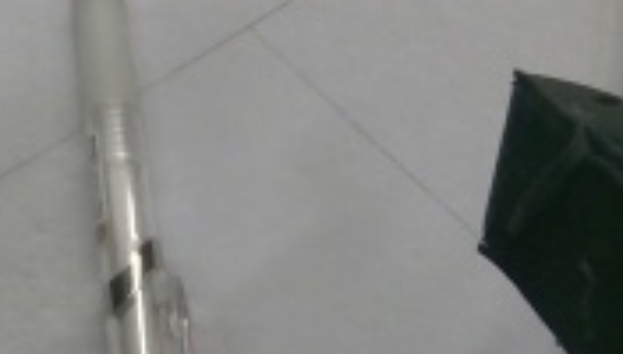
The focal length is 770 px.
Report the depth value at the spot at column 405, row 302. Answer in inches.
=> 5.8
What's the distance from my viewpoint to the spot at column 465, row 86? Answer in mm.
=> 174
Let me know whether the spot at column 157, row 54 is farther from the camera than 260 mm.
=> No.
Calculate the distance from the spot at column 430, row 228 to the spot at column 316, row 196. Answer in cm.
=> 2.2
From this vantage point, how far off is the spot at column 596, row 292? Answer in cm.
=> 9.2
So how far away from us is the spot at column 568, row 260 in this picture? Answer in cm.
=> 9.6
